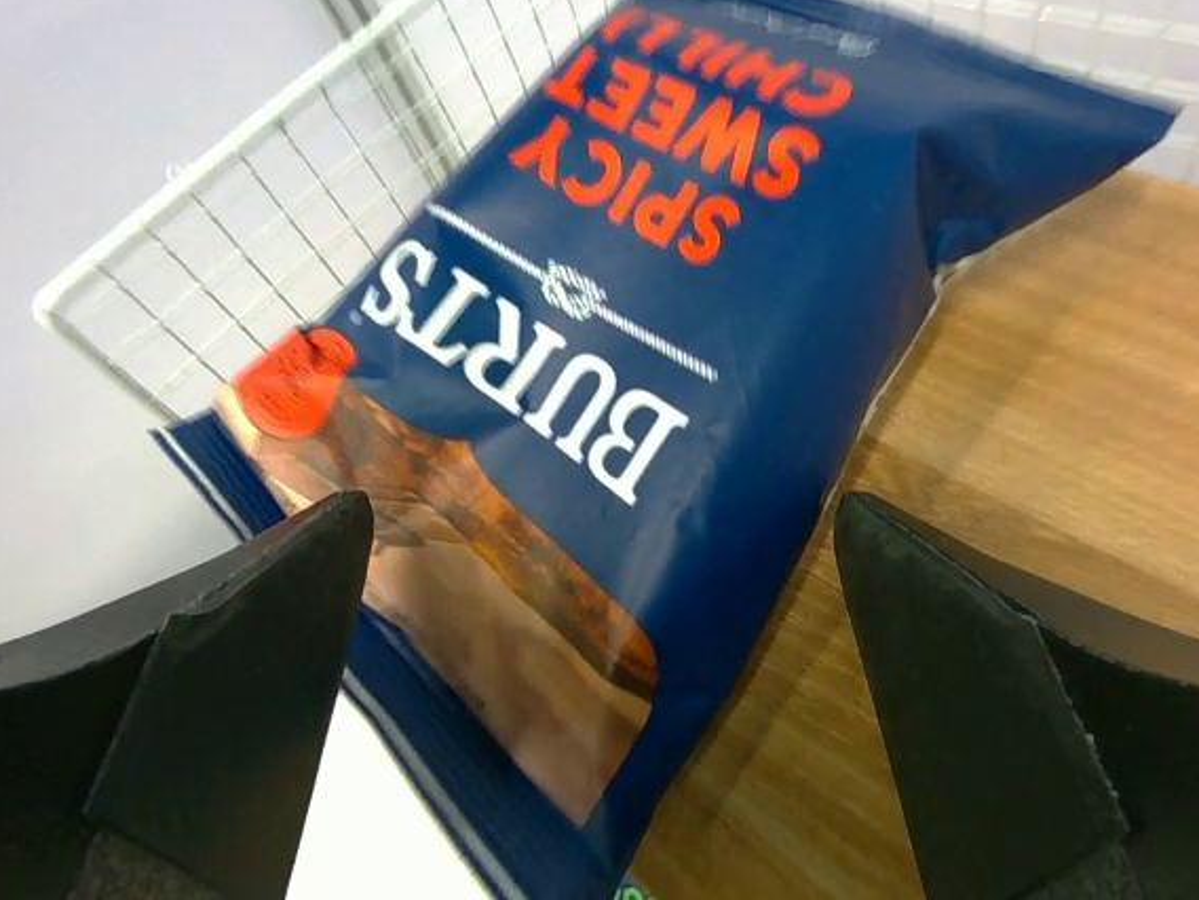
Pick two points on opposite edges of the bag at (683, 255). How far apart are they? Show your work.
True size ~ 17.4 cm
Endpoints: (360, 703), (864, 7)
Apparent size = sqrt((864 - 360)**2 + (703 - 7)**2) = 859 px
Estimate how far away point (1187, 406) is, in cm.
16.0
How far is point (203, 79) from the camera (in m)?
0.613
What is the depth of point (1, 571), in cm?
65.4
